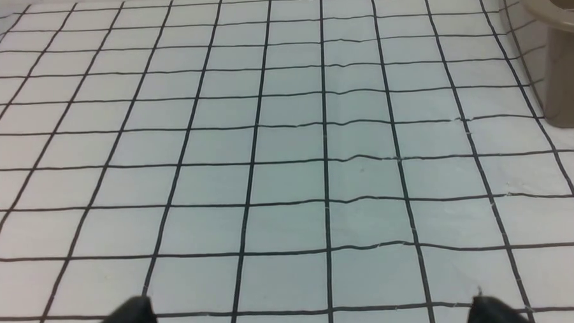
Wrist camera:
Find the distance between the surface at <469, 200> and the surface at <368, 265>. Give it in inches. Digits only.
3.1
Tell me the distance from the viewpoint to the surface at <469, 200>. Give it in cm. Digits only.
33.0
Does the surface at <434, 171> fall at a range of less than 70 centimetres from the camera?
Yes
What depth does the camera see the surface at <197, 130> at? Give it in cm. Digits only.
39.6
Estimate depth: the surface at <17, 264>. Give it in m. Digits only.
0.307
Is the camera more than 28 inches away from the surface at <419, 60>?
No
